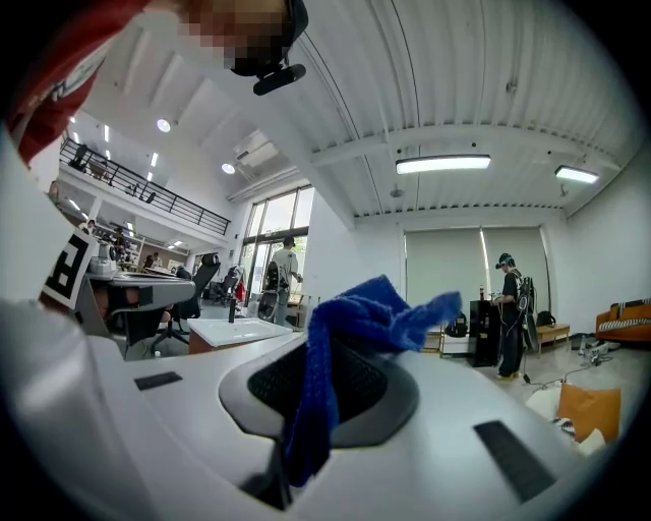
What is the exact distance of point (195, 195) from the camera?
496.1cm

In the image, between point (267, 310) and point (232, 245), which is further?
point (232, 245)

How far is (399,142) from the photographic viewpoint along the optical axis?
4.582ft

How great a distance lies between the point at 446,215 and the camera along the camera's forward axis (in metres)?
2.603

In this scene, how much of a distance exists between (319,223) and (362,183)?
70.95 inches

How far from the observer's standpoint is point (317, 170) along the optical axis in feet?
6.455

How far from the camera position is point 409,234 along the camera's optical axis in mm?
3035

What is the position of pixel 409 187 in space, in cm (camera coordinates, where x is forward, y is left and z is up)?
(227.2, -141.3, 120.3)

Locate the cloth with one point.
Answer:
[351,327]

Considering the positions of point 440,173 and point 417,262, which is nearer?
point 440,173

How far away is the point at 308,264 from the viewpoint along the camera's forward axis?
3801 mm

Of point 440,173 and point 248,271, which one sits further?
point 248,271

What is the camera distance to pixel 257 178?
5.538 metres

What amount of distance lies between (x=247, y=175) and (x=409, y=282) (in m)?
6.598

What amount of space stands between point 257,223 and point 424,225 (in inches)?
222.36

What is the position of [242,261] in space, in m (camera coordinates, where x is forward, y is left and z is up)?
(5.593, 3.220, -0.067)

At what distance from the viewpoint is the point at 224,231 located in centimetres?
631.9

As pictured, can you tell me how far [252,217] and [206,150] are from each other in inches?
130.52
